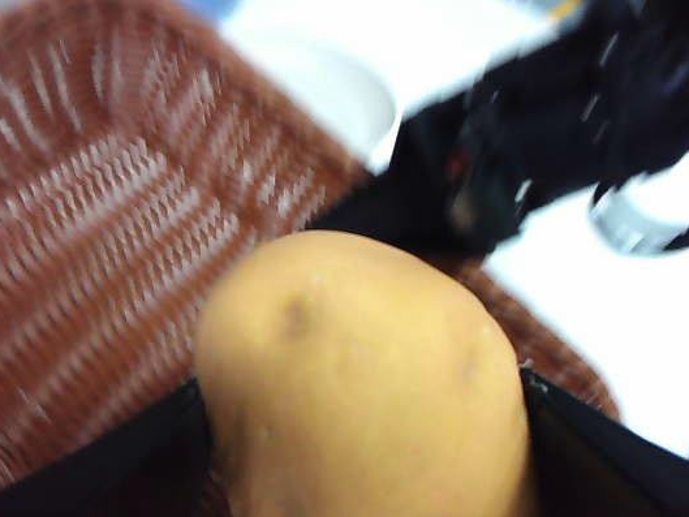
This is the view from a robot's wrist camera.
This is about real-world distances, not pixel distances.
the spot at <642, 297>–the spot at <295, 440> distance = 0.48 meters.
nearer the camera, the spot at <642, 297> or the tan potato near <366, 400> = The tan potato near <366, 400>.
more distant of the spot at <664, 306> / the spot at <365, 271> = The spot at <664, 306>.
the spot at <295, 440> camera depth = 0.09 meters.
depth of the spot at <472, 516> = 0.09 meters.
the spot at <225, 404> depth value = 0.11 meters.
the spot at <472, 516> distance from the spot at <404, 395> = 0.02 meters.
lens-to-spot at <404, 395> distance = 0.09 meters.
